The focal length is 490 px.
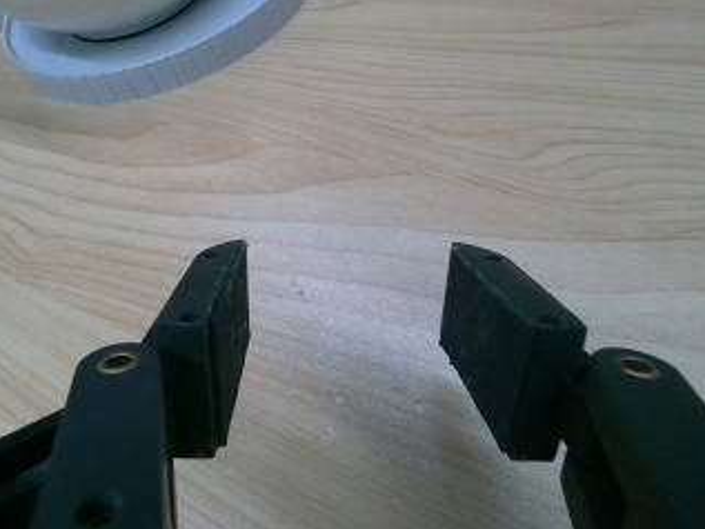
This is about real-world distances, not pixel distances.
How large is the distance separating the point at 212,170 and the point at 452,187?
0.288 ft

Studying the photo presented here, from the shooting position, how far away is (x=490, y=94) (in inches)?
7.10

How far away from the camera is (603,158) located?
15.8 cm

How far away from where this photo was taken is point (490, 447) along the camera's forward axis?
117 mm

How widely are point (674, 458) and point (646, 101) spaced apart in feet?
0.493

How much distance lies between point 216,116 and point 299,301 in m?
0.097

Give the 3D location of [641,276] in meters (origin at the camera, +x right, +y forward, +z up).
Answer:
(0.076, 0.135, -0.003)

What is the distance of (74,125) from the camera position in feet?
0.679

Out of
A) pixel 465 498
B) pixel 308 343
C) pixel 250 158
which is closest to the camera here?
pixel 465 498

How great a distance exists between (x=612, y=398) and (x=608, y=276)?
0.268ft

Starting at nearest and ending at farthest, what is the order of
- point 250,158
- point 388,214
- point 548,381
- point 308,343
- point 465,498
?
point 548,381 < point 465,498 < point 308,343 < point 388,214 < point 250,158

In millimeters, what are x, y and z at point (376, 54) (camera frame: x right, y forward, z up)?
(10, 203, 88)

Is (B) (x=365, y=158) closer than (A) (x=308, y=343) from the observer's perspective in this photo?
No

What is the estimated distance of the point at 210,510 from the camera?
11.7 cm

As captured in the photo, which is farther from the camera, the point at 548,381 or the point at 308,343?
the point at 308,343

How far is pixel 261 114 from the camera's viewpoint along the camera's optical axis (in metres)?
0.192

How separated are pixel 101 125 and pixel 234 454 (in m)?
0.159

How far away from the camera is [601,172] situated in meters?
0.155

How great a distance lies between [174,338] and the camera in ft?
0.232

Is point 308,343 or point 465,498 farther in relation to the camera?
point 308,343

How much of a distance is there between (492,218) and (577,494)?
9.4 centimetres

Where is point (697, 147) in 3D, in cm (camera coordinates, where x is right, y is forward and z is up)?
(10.4, 15.6, 3.5)

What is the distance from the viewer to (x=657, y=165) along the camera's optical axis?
6.06 inches
